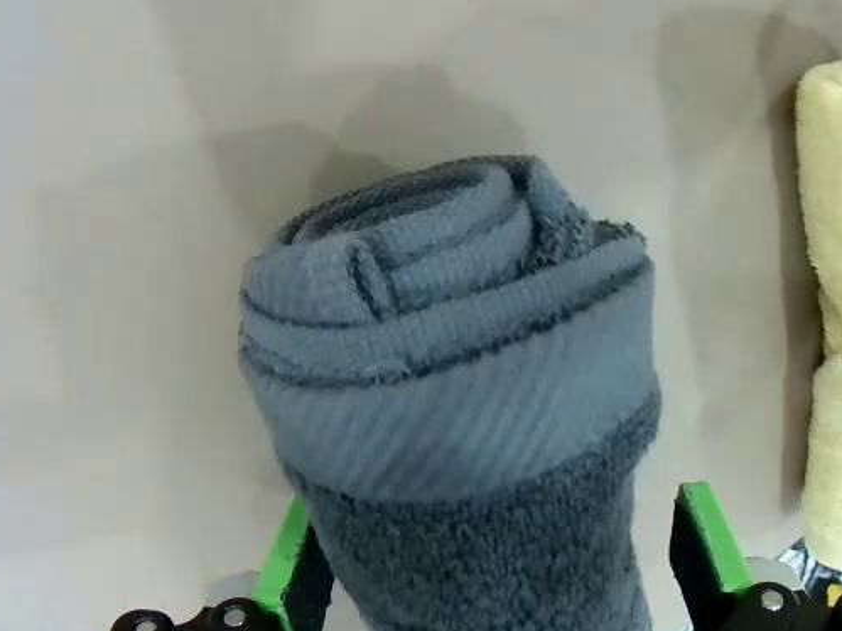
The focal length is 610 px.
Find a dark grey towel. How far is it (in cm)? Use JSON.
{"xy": [463, 427], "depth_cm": 9.0}
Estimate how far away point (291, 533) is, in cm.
11.9
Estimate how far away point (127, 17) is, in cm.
10.6
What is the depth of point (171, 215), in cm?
12.5
